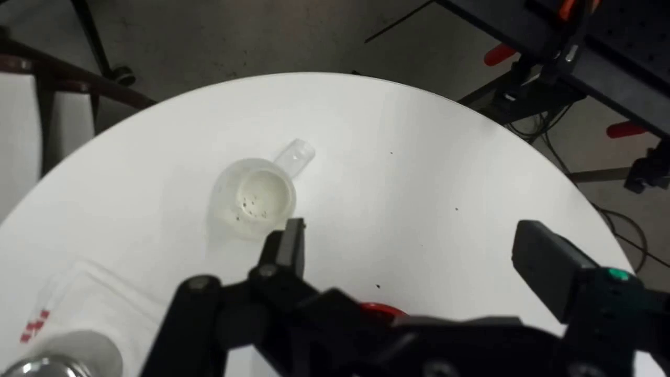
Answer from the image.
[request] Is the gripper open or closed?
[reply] The gripper is open, with its two fingers spread apart.
[request] Could you work out the distance between the jug at pixel (256, 196) and the spot at pixel (424, 176), in centimeters? Tell me briefly.
[reply] They're about 20.5 centimeters apart.
[request] Please tell me the depth of the jug at pixel (256, 196) as seen from the camera. Give it in centimeters. Tell me briefly.
[reply] The jug at pixel (256, 196) sits about 45.9 centimeters away.
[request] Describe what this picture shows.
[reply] A black robot gripper is over a round white table that holds a clear container with a handle, a red object mostly hidden by the gripper, and a white cloth or napkin with red marks beside a shiny metallic object.
[request] What is the depth value of the spot at pixel (241, 342), in centimeters? Tell me briefly.
[reply] The depth is 11.3 centimeters.
